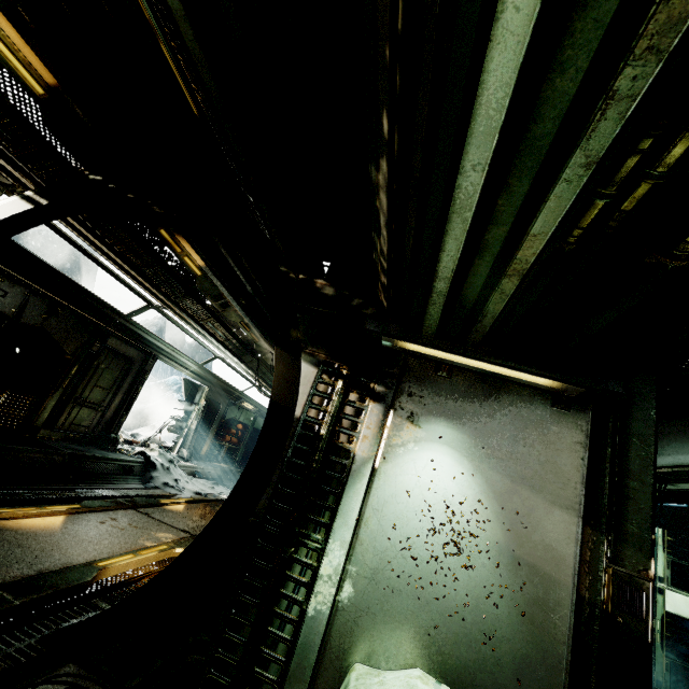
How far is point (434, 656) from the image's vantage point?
7.86 ft

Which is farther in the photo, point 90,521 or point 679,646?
point 679,646

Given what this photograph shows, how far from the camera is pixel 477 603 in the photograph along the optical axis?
2482mm

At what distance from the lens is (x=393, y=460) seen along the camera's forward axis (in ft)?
9.55

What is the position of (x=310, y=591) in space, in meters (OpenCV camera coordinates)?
(-0.26, 1.88, 2.62)

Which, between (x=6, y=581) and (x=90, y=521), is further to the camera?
(x=90, y=521)

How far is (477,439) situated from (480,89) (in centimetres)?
252

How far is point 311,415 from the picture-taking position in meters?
3.14

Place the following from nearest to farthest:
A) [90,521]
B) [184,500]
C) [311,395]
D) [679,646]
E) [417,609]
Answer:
[417,609] < [311,395] < [90,521] < [184,500] < [679,646]

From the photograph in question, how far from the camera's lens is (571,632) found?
237cm

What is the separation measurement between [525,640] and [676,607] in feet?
44.3

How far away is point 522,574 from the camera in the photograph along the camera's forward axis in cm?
252

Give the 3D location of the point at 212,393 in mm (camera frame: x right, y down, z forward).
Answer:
(-5213, 1936, 13617)

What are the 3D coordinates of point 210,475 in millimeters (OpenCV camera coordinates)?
(-5006, 4886, 12867)

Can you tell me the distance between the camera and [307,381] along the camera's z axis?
323 centimetres

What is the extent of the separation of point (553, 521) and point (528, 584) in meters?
0.49

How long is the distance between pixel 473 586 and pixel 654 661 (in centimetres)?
1355

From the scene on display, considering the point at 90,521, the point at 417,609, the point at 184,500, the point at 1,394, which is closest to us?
the point at 417,609

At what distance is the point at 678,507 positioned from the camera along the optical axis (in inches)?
391

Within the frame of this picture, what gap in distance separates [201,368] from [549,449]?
36.7 ft

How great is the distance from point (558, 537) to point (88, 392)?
9.75m

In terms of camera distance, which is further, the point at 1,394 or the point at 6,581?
the point at 1,394

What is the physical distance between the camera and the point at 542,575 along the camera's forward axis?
250cm
